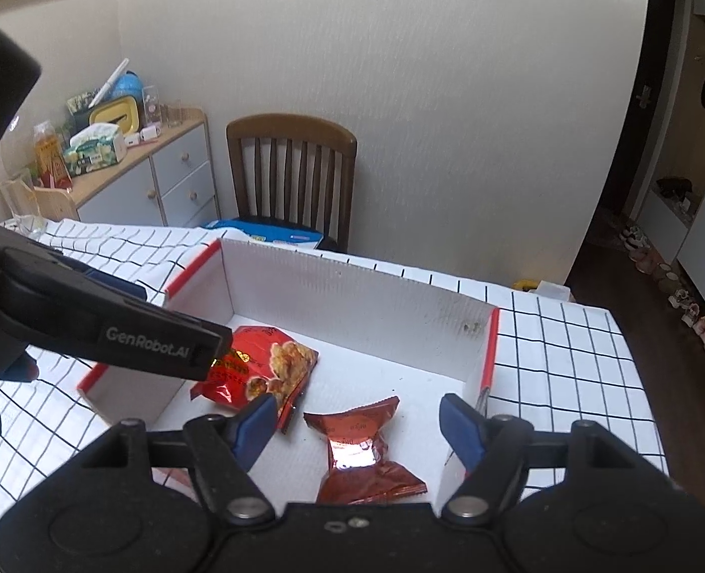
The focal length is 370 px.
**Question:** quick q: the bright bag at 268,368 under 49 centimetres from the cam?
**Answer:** Yes

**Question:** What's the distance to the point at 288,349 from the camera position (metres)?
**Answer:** I'd say 0.335 metres.

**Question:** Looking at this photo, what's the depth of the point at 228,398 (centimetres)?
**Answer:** I'd say 30.9 centimetres.

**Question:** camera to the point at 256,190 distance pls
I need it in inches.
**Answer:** Somewhere near 47.1 inches.

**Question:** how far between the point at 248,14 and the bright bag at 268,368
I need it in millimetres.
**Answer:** Looks like 1027 millimetres.

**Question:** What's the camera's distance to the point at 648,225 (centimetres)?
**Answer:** Estimated at 205.8 centimetres.

